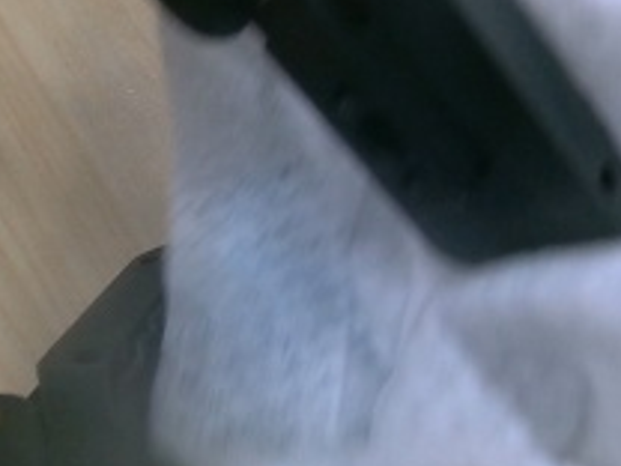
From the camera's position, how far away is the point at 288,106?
71mm

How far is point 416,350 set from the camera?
0.219 feet

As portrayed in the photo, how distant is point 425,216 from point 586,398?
0.02 m

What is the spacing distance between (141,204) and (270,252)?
5.8cm

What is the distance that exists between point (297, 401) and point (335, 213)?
0.02 m

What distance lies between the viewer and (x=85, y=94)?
142mm

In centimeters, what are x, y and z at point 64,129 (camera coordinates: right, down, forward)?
(-5.0, -2.1, 13.7)

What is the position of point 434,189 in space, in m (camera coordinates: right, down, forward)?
(0.012, -0.004, 0.063)

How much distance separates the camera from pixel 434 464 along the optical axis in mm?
60

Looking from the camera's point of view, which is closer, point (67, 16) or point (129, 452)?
point (129, 452)

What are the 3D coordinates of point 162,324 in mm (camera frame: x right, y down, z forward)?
(-17, 11, 79)

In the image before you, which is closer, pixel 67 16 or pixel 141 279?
pixel 141 279

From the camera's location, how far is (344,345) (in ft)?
0.24

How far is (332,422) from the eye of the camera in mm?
70

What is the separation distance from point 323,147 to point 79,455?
4.1cm

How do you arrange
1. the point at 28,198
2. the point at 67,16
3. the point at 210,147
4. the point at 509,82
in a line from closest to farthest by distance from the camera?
1. the point at 509,82
2. the point at 210,147
3. the point at 28,198
4. the point at 67,16

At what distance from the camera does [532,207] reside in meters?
0.06

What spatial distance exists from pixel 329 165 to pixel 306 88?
13 mm

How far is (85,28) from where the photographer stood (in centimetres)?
15.3

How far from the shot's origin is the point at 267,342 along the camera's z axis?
75 mm

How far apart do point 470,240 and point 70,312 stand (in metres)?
0.08

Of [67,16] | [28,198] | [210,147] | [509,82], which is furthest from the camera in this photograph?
[67,16]

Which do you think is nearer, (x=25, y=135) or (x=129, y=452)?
(x=129, y=452)
